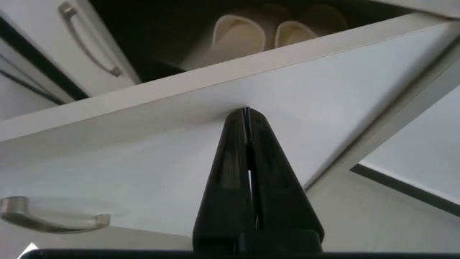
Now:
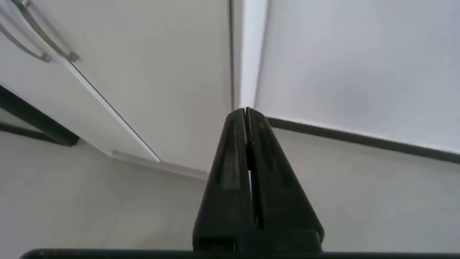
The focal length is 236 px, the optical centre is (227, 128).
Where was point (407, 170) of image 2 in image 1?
out of view
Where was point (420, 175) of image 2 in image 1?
out of view
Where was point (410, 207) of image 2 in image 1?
out of view
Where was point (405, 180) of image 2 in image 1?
out of view
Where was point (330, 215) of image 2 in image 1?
out of view
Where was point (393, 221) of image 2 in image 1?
out of view
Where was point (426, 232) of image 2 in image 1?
out of view
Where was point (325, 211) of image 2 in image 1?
out of view
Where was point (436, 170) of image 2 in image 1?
out of view
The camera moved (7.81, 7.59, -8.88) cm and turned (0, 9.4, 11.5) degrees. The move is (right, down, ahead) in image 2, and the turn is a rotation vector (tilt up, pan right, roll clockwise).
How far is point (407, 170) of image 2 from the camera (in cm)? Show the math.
Same point in image 1: out of view, so can't triangulate
Depth ≈ 87.7 cm
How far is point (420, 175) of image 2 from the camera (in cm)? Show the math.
Same point in image 1: out of view, so can't triangulate
Depth ≈ 86.9 cm
